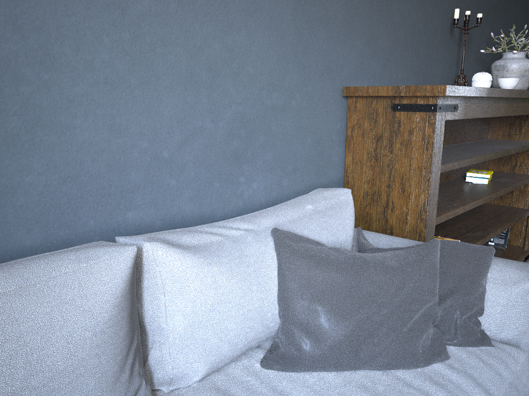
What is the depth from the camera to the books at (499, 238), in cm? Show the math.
Edges: (485, 244), (509, 229)
Physical size across the line of sight ≈ 21.1 cm
Apparent size = √((509 − 485)² + (244 − 229)²) = 28 px
Focal length ≈ 460 px
Depth = focal length × physical size / apparent size = 460 × 21.1 / 28 = 346.6 cm
